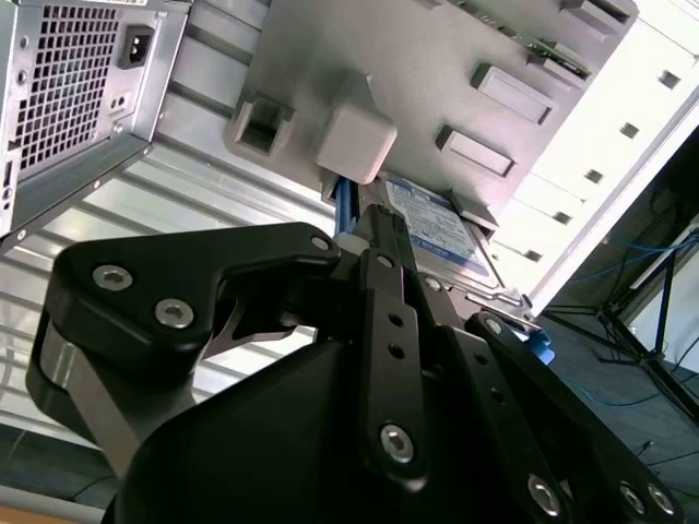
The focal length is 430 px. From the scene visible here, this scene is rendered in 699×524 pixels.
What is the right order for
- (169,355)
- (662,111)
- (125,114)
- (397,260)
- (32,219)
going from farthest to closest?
(662,111) → (125,114) → (32,219) → (397,260) → (169,355)

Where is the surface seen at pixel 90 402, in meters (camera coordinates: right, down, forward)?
(-0.044, 0.025, 0.074)

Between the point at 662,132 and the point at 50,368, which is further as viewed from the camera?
the point at 662,132

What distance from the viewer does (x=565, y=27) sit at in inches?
11.01

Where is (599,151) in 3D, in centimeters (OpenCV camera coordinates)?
(19.2, -8.3, 32.8)

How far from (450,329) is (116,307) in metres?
0.070

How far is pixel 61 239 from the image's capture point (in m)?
0.359

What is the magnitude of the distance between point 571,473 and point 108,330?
0.092 meters

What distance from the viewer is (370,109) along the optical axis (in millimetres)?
177

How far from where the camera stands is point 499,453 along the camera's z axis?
2.76 inches

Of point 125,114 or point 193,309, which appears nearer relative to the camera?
point 193,309

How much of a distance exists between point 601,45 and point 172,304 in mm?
328

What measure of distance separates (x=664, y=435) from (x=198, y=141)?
207.9 centimetres

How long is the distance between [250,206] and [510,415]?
0.297m

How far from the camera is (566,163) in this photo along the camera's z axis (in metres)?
0.333

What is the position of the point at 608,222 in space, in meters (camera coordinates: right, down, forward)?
(0.217, -0.031, 0.357)

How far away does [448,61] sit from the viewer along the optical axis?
289 mm

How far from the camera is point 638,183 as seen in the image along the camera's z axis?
13.40 inches

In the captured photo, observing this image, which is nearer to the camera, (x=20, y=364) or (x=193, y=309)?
(x=193, y=309)

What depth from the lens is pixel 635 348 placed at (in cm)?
109.8

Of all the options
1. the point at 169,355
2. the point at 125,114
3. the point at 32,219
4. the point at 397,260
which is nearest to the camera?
the point at 169,355

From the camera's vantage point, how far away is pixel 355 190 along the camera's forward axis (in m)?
0.268

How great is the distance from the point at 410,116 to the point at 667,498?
0.269 m
